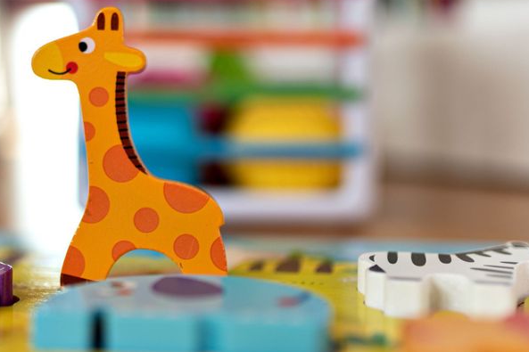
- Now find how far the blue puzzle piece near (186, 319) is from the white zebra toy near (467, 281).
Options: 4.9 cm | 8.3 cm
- 8.3 cm
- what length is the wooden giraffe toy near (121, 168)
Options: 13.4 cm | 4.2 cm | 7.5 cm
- 7.5 cm
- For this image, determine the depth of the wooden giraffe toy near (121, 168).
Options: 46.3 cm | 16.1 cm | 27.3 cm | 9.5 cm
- 46.3 cm
